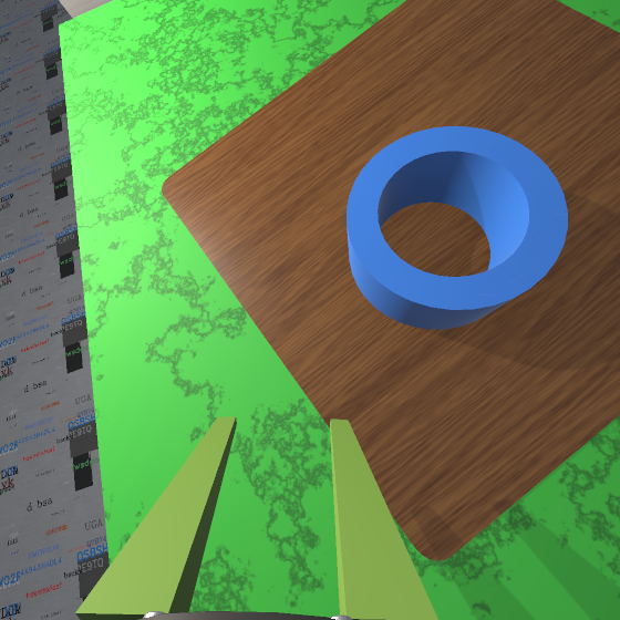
distance from camera to point (121, 403): 215mm.
distance point (258, 383) to point (432, 183): 175mm.
larger camera distance point (78, 119) or point (187, 243): Point (78, 119).
point (611, 407) / point (249, 81) distance: 363mm.
camera-to-point (249, 81) distance: 277mm.
sensor-to-point (258, 383) distance: 203mm.
